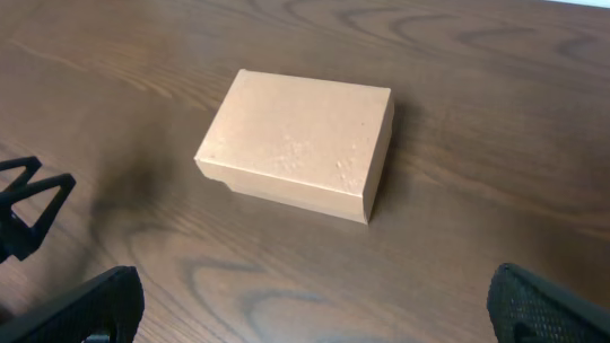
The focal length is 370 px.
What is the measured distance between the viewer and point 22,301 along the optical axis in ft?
1.663

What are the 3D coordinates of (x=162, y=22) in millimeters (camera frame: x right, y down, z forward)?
(-280, -294, 711)

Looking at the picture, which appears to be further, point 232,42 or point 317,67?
point 232,42

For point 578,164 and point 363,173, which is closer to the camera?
point 363,173

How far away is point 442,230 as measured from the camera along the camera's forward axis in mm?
424

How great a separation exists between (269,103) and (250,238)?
6.82 inches

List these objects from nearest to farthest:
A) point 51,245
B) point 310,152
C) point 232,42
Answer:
point 310,152
point 51,245
point 232,42

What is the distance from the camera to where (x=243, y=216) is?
489mm

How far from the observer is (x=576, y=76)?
1.542ft

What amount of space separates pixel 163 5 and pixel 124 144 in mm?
329

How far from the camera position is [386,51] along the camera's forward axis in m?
0.557

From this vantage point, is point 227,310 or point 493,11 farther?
point 493,11

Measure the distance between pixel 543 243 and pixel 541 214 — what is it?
33mm

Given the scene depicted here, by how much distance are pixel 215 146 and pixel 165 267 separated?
0.184 meters

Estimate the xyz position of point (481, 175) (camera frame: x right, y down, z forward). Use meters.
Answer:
(0.216, 0.005, 0.442)

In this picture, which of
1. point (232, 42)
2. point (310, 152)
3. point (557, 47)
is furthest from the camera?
point (232, 42)

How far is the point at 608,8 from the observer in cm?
50.4

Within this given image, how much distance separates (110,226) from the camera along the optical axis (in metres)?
0.529

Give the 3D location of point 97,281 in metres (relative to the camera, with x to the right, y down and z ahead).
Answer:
(-0.046, 0.024, 0.083)

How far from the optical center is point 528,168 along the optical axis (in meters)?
0.432

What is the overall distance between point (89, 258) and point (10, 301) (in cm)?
12.0

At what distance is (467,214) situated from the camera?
1.394 ft

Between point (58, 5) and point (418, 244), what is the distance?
36.39 inches
